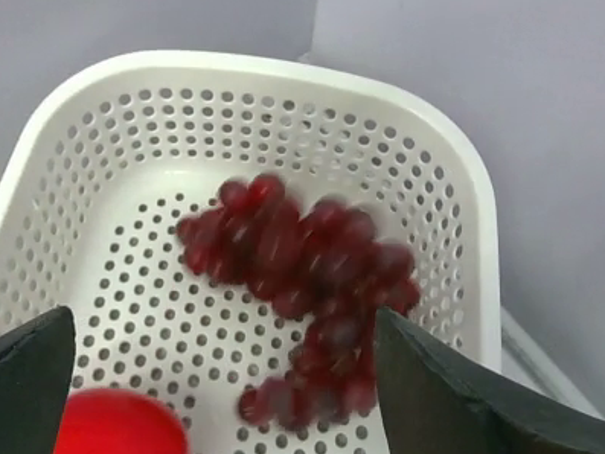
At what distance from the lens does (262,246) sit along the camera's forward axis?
311mm

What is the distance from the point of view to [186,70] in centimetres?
32.3

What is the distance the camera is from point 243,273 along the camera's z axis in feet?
1.061

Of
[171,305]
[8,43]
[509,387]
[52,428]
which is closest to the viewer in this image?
[509,387]

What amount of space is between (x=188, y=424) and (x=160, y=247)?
0.106 m

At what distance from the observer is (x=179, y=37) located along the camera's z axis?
354 millimetres

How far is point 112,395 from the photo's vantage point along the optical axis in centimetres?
25.7

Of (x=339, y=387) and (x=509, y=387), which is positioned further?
(x=339, y=387)

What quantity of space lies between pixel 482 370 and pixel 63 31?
0.879ft

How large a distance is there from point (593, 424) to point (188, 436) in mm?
264

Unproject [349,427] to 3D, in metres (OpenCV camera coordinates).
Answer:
(0.025, 0.109, 0.326)

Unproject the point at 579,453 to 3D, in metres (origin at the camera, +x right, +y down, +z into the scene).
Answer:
(0.029, 0.024, 0.065)

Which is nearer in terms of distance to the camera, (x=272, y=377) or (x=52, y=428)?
(x=52, y=428)

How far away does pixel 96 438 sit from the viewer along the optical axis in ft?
0.784

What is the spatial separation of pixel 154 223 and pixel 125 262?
31mm

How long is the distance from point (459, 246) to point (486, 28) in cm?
11.0

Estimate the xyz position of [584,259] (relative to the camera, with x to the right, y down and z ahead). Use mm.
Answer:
(153, 18, 341)

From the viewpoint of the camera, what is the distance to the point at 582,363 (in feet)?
1.233

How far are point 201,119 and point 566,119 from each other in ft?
0.631

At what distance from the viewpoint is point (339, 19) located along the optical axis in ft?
1.341

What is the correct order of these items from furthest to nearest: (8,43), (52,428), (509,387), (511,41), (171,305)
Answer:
(171,305)
(511,41)
(8,43)
(52,428)
(509,387)

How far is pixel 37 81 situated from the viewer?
12.02 inches
